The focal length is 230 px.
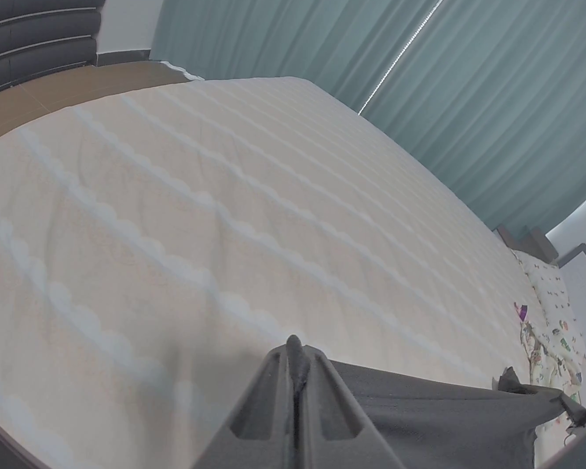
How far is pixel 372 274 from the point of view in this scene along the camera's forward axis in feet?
0.921

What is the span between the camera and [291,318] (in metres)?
0.191

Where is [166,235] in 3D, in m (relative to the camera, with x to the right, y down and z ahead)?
(-0.111, 0.001, 0.184)

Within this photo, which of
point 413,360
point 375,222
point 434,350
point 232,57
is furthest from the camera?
point 232,57

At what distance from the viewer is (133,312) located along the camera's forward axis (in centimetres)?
13.4

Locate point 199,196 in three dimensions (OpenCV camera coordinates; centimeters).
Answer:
(-9.9, -4.0, 23.1)

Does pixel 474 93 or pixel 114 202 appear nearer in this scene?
pixel 114 202

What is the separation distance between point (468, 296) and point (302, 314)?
404mm

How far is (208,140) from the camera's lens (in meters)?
0.302

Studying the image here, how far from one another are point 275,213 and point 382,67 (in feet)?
4.425

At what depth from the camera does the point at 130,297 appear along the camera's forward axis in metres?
0.139

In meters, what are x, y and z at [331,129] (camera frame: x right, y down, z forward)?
(0.107, -0.290, 0.596)

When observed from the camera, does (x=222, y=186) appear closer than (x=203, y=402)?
No

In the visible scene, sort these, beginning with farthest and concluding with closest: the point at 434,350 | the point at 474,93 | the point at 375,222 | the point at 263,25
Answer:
the point at 263,25 → the point at 474,93 → the point at 375,222 → the point at 434,350

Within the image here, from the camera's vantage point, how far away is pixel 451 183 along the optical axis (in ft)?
4.395

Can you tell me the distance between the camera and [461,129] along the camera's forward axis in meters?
1.113

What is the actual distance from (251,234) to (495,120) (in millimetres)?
1616

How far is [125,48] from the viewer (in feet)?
4.366

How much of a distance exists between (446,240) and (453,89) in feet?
3.655

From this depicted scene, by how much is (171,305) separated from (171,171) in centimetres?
15.5

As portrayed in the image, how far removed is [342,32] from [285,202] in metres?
1.377

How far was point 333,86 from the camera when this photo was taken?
1246 mm

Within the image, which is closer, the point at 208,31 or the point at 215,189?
the point at 215,189
